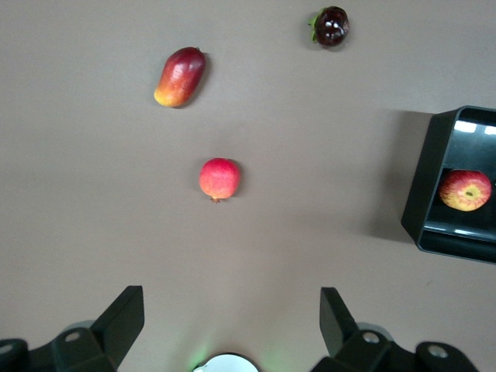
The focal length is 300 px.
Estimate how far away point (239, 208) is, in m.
0.631
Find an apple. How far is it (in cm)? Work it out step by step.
Position in the image: (465, 190)
Endpoints: (465, 170), (465, 211)
Apparent size = 211 − 170 = 41 px
Actual size ≈ 7.0 cm
Depth = focal length × actual size ÷ apparent size = 300 × 7.0 ÷ 41 = 51.2 cm
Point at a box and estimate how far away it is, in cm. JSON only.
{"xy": [428, 180], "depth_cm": 50.8}
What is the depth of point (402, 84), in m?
0.543
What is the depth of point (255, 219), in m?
0.632
